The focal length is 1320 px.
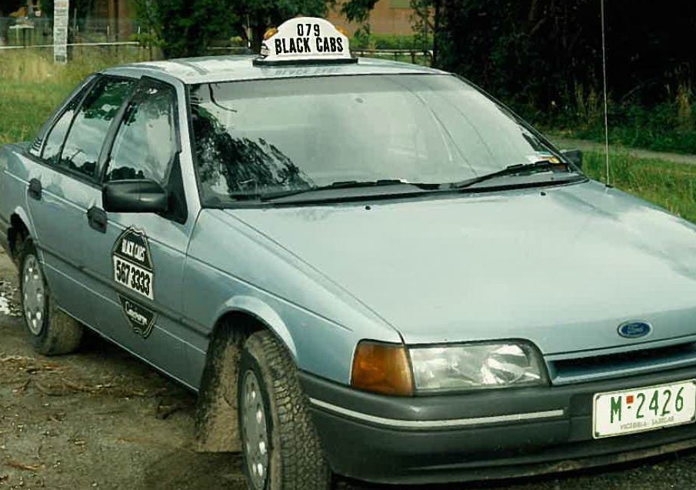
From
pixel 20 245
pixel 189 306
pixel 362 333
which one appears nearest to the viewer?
pixel 362 333

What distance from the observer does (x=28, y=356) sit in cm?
659

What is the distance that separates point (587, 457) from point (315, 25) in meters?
2.61

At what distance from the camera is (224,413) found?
4.61 meters

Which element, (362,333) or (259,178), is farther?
(259,178)

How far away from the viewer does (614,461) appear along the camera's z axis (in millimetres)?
3918

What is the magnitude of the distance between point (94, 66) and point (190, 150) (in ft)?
87.8

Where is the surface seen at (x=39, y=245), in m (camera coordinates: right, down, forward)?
(-1.49, 0.00, 6.39)

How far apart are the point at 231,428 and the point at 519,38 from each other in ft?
64.2

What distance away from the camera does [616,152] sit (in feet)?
54.9

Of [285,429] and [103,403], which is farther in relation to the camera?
[103,403]

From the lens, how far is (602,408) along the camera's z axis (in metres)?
3.80

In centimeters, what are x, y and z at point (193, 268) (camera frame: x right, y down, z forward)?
(-54, 8, 463)

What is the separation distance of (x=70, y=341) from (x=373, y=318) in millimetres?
3079

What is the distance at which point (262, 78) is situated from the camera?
536 centimetres

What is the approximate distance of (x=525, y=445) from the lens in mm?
3762

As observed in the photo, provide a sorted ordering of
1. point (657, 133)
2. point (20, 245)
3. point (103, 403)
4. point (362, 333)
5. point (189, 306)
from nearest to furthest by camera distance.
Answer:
1. point (362, 333)
2. point (189, 306)
3. point (103, 403)
4. point (20, 245)
5. point (657, 133)

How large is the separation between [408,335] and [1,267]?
19.2ft

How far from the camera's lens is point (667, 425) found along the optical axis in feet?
12.9

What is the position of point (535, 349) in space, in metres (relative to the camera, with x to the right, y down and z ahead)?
(0.54, 0.30, 3.77)

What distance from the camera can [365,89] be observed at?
17.7 ft

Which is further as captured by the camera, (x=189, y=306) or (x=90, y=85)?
(x=90, y=85)

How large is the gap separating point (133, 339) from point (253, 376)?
3.86 feet
